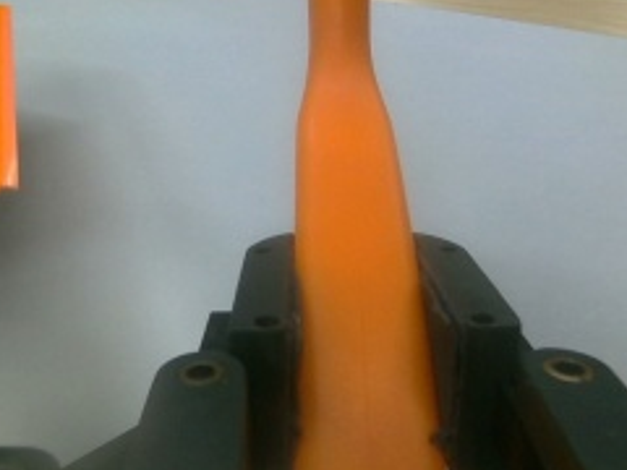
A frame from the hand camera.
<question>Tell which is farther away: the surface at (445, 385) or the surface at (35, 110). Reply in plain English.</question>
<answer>the surface at (35, 110)</answer>
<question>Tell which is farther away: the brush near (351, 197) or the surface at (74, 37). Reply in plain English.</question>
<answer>the surface at (74, 37)</answer>
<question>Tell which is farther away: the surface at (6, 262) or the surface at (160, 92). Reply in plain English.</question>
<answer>the surface at (160, 92)</answer>
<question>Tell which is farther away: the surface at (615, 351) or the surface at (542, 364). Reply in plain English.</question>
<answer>the surface at (615, 351)</answer>
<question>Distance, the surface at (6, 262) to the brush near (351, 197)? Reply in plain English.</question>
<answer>Just about 18.7 cm.</answer>
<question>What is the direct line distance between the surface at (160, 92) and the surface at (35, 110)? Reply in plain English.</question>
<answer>They're about 7.4 cm apart.</answer>
